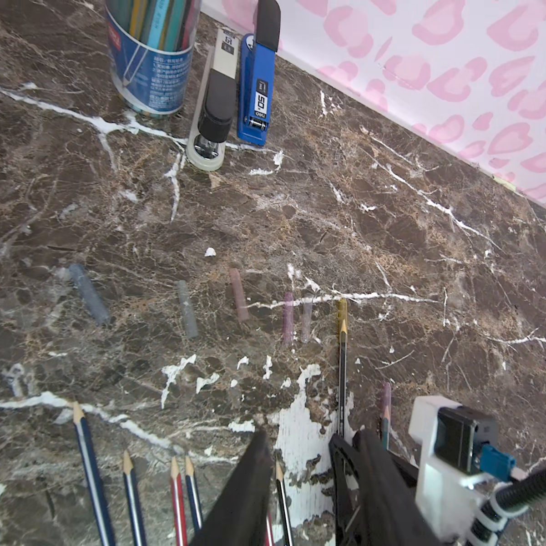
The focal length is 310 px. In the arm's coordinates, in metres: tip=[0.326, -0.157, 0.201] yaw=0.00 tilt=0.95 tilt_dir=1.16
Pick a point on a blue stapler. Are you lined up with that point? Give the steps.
Blue stapler: at (261, 42)
Going straight down, the gripper lands at: (198, 417)
Gap right in the image ≈ 0.009 m
Gap up in the image ≈ 0.356 m
Image right, in the arm's axes = (cos(yaw), sin(yaw)) = (cos(0.00), sin(0.00)) = (1.000, 0.000)
Image up, in the arm's axes = (-sin(yaw), cos(yaw)) = (0.000, 1.000)
Move = gap right × image right + gap up × image up = 0.009 × (1.000, 0.000) + 0.356 × (0.000, 1.000) = (0.009, 0.356) m
Target = tip + move = (0.326, -0.157) + (0.009, 0.356) = (0.335, 0.199) m
Length of the move = √(0.009² + 0.356²) = 0.356 m
Lined up (within 0.02 m)? 0.356 ≥ 0.02, so no
